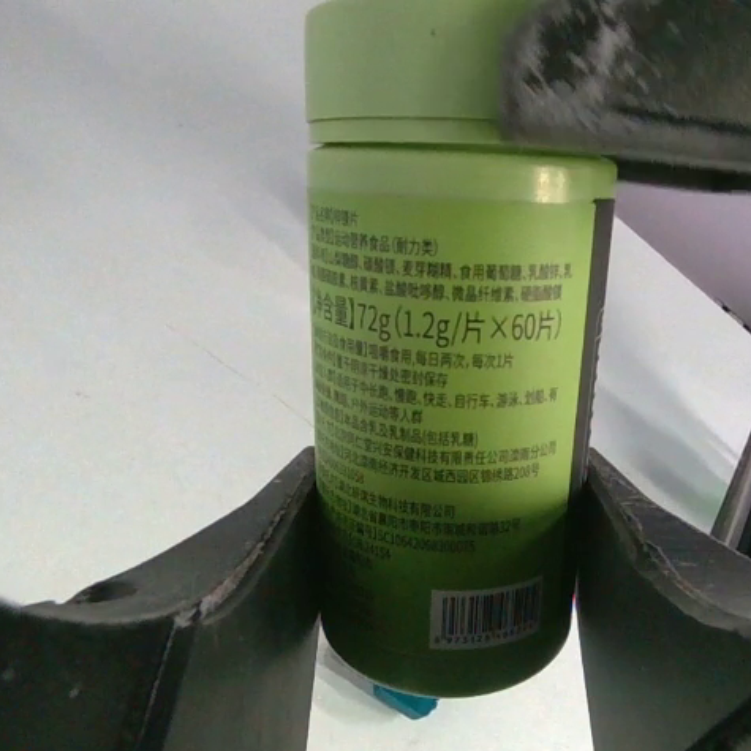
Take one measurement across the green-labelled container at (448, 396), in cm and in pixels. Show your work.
Real span ≈ 4.5 cm
Opposite edges: (311, 353), (598, 347)
Span in the image = √((598 − 311)² + (353 − 347)²) = 287 px
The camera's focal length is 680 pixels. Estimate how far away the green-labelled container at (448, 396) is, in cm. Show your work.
Depth = focal length × real span ÷ span in the image = 680 × 4.5 ÷ 287 = 10.7 cm
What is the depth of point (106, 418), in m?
0.349
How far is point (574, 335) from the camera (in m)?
0.103
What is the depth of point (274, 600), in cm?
9.6
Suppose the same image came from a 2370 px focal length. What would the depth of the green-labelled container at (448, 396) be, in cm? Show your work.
Depth = focal length × real span ÷ span in the image = 2370 × 4.5 ÷ 287 = 37.2 cm
